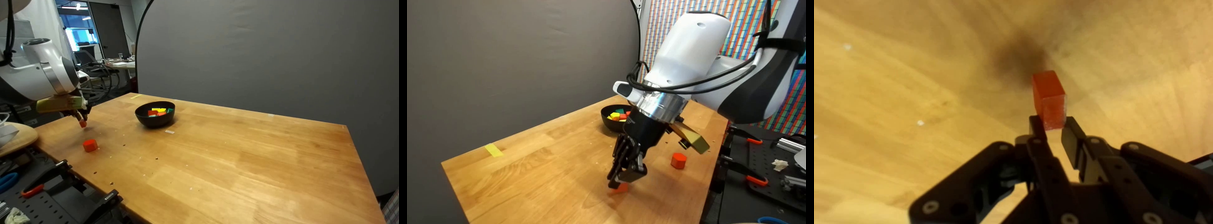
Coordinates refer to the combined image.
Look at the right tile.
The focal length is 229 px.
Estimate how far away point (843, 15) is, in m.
0.14
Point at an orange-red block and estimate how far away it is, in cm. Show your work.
Pixel: (1052, 109)
Endpoints: (1046, 71), (1054, 129)
Size in pixels = √((1054 − 1046)² + (129 − 71)²) = 59 px
Actual size ≈ 4.1 cm
Depth = focal length × actual size ÷ size in pixels = 229 × 4.1 ÷ 59 = 15.9 cm
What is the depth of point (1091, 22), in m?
0.15
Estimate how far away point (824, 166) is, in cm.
24.1
